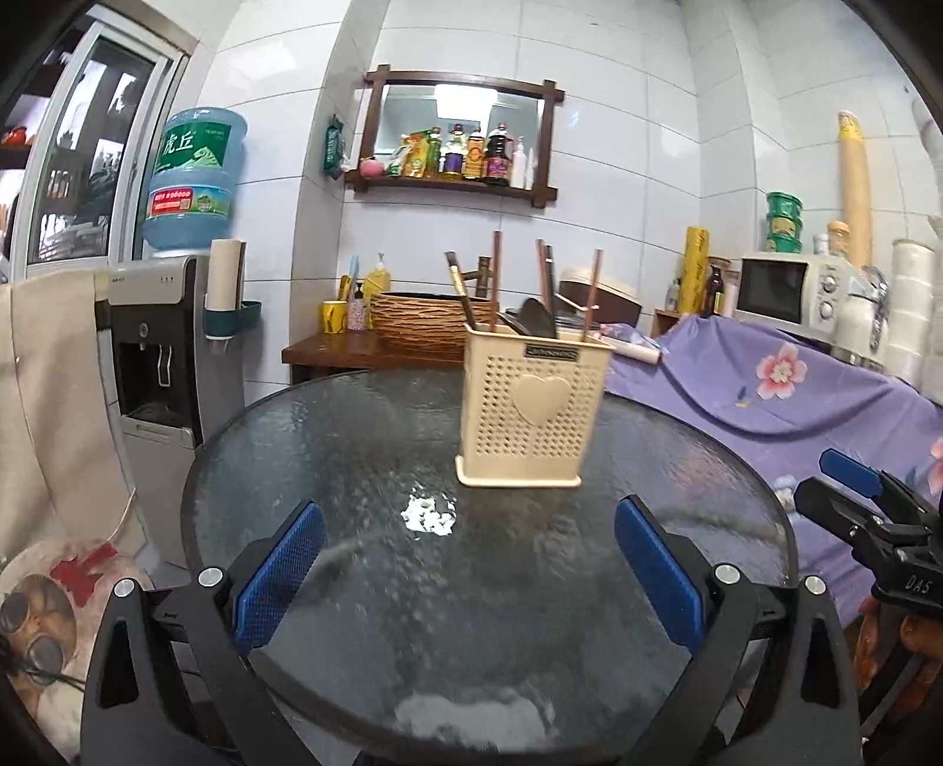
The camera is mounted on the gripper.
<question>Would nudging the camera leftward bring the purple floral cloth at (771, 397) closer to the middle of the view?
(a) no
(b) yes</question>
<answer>a</answer>
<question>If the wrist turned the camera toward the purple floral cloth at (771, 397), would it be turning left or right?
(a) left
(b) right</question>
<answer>b</answer>
